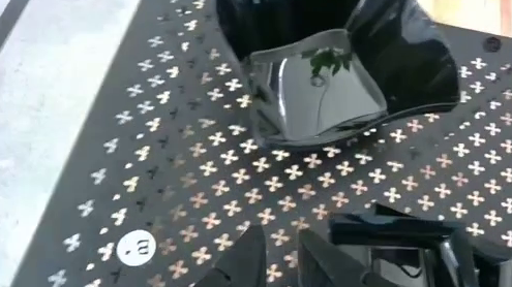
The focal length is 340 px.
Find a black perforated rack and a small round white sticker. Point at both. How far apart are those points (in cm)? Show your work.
Black perforated rack: pixel (190, 170), depth ≈ 15.9 cm
Small round white sticker: pixel (136, 246), depth ≈ 14.6 cm
Gap in the image plane ≈ 4.0 cm
Depth gap = 15.9 - 14.6 = 1.3 cm
Distance = sqrt(gap in the image plane^2 + depth gap^2) = sqrt(4.0^2 + 1.3^2) = 4.2 cm
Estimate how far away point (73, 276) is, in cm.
14.1
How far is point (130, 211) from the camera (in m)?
0.151
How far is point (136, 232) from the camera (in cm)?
14.8
